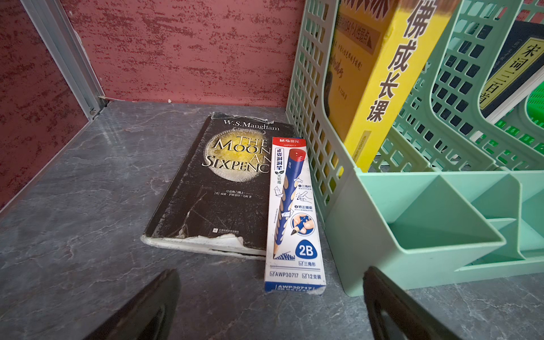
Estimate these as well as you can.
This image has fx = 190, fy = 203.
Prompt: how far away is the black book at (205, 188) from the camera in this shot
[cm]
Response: About 22.3 centimeters.

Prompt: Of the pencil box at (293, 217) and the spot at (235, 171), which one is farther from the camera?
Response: The spot at (235, 171).

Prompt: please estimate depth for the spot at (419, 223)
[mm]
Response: 190 millimeters, roughly.

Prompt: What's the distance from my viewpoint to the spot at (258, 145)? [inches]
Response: The depth is 11.3 inches.

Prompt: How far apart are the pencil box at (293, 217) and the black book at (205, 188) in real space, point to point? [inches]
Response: 4.2 inches or so.

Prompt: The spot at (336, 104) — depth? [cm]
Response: Roughly 20.5 centimeters.

